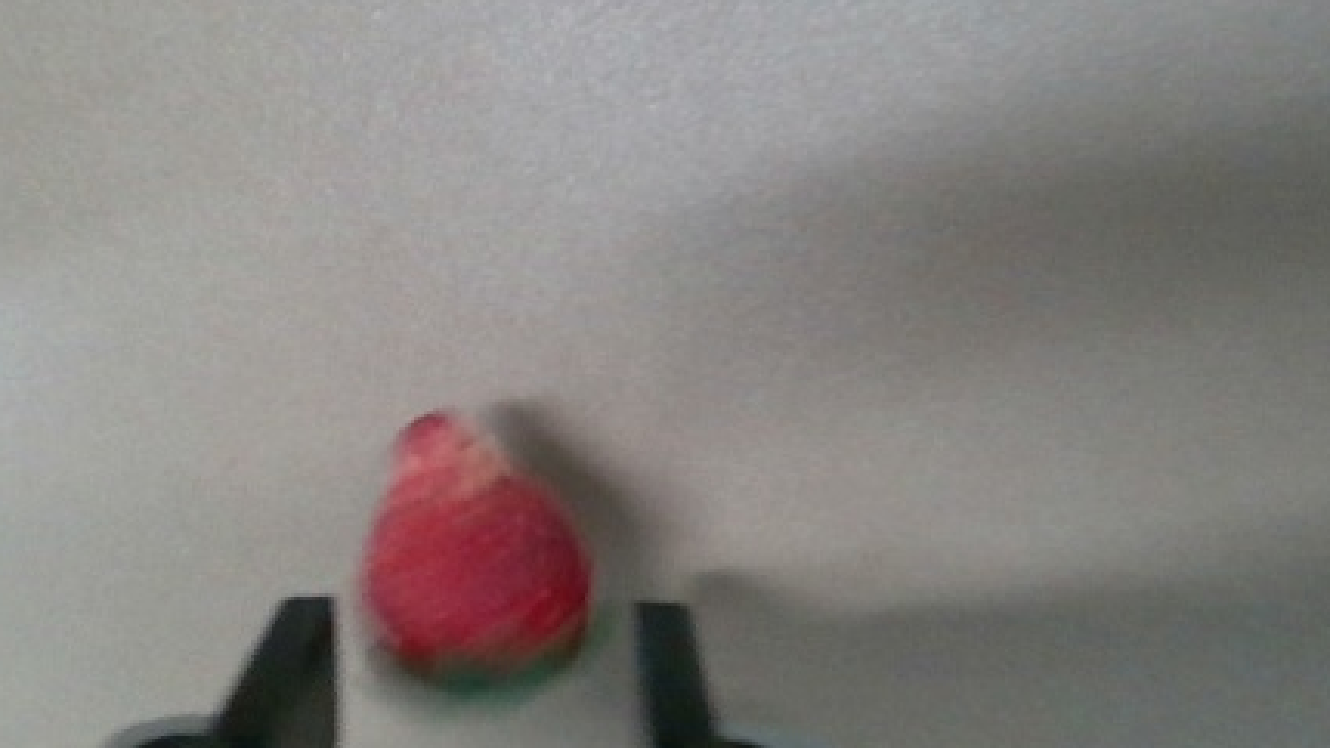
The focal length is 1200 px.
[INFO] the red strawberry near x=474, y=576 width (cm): 3
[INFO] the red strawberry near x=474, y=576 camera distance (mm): 154
